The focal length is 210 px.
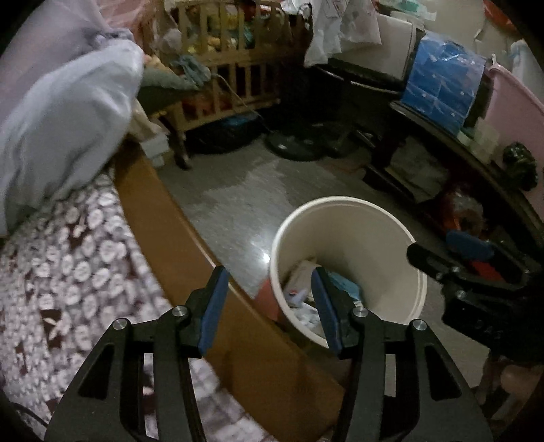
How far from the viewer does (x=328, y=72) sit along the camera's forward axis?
0.74 m

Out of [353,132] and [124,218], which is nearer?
[124,218]

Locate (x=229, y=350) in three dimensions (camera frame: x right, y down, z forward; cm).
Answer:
(-3.1, 10.2, 14.1)

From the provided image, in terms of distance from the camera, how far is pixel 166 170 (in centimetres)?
95.1

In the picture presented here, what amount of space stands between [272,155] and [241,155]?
156 mm

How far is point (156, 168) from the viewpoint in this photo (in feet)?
3.12

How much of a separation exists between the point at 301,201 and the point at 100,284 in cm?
77.4

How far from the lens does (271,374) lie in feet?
0.43

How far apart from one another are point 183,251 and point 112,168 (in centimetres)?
23.0

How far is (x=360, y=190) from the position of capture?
0.91 m

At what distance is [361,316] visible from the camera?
0.07 metres

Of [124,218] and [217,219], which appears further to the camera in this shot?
[217,219]

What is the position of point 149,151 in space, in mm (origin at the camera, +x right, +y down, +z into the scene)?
(-567, -335, 834)

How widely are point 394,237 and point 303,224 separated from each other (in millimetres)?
177

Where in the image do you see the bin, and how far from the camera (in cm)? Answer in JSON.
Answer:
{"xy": [343, 204], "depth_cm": 36.0}

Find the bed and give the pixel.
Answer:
[68, 272]

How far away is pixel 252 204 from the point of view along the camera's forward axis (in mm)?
836

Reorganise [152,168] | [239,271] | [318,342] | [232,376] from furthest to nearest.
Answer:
[239,271] > [152,168] > [318,342] > [232,376]

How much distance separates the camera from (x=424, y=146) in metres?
0.65
